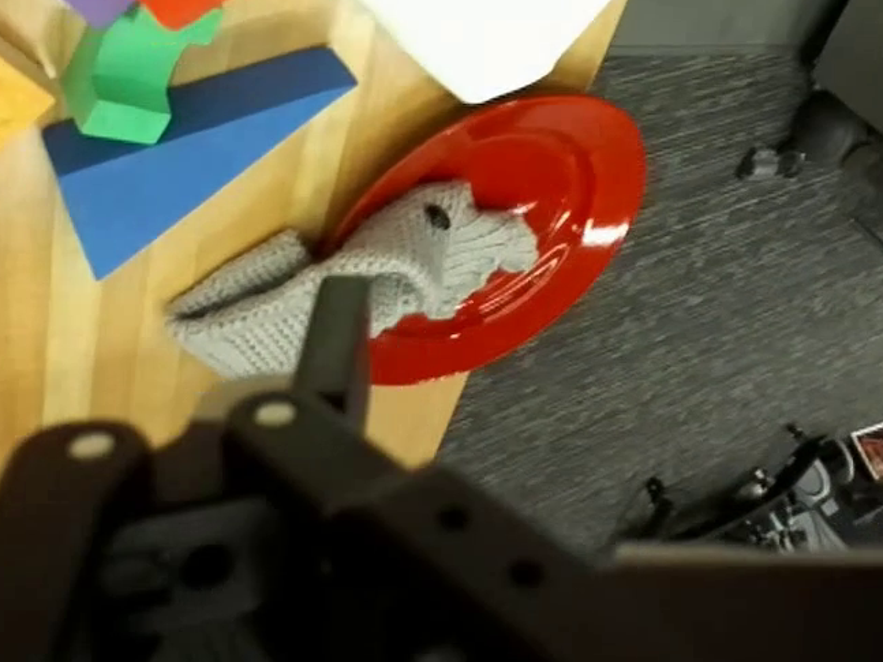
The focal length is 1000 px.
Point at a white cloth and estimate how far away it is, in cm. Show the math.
Pixel: (429, 249)
Edges: (176, 340), (523, 219)
Size in the image = √((523 - 176)² + (340 - 219)²) = 367 px
Real size ≈ 24.3 cm
Distance from the camera = focal length × real size / size in the image = 1000 × 24.3 / 367 = 66.2 cm
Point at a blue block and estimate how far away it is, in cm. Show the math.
Pixel: (138, 187)
Edges: (65, 210), (277, 57)
Size in the image = √((277 - 65)² + (210 - 57)²) = 261 px
Real size ≈ 12.9 cm
Distance from the camera = focal length × real size / size in the image = 1000 × 12.9 / 261 = 49.4 cm
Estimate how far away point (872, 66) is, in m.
2.71
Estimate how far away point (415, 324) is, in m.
0.72
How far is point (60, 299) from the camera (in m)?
0.55
